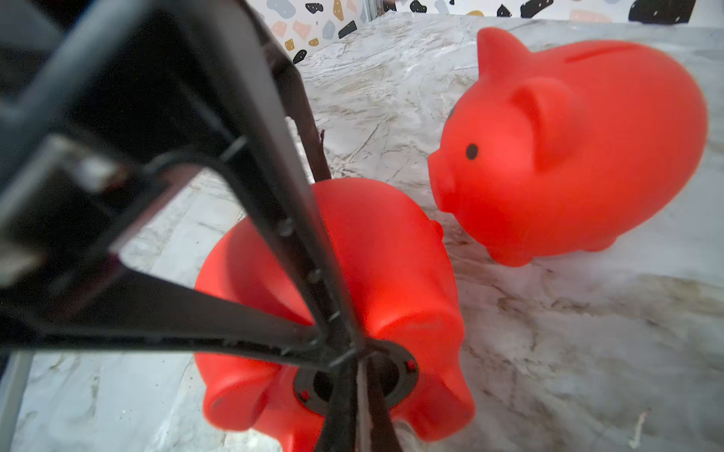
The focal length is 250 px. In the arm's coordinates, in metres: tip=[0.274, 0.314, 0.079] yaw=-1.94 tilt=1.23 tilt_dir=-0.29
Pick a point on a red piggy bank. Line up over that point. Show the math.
Red piggy bank: at (571, 146)
Going straight down, the gripper lands at: (358, 368)
Offset right in the image ≈ 0.092 m
Offset up in the image ≈ 0.059 m
Image right, in the arm's axes = (cos(yaw), sin(yaw)) = (cos(-1.94), sin(-1.94)) = (-0.361, -0.933)
Image up, in the arm's axes = (-sin(yaw), cos(yaw)) = (0.933, -0.361)
Move = offset right × image right + offset up × image up = 0.092 × (-0.361, -0.933) + 0.059 × (0.933, -0.361) = (0.022, -0.107) m
Target = tip + move = (0.274, 0.314) + (0.022, -0.107) = (0.296, 0.207) m
Distance to move = √(0.022² + (-0.107)²) = 0.109 m
Lined up to begin with (within 0.02 m)? 0.109 ≥ 0.02, so no
